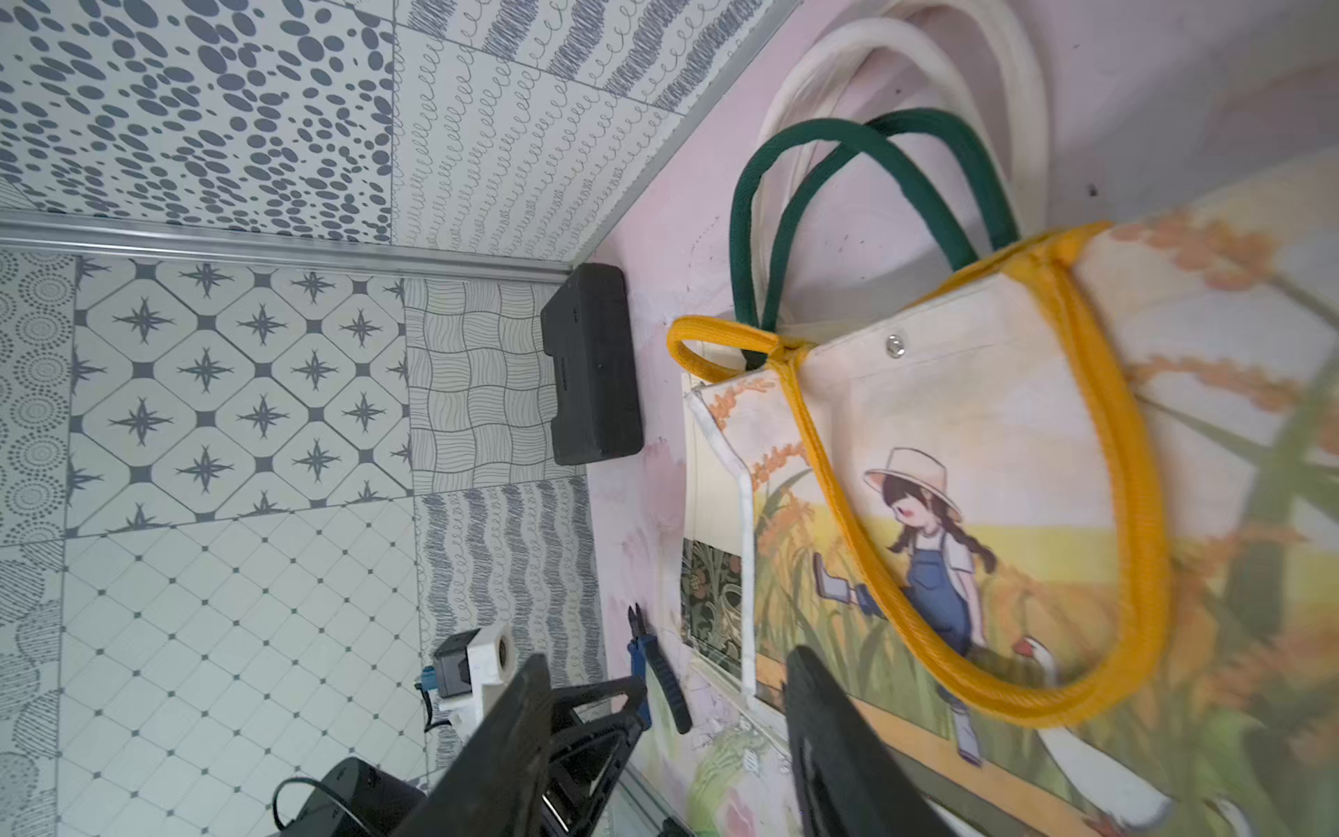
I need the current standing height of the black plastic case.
6.7 centimetres.

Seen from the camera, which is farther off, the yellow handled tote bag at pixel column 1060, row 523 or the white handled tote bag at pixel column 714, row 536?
The white handled tote bag.

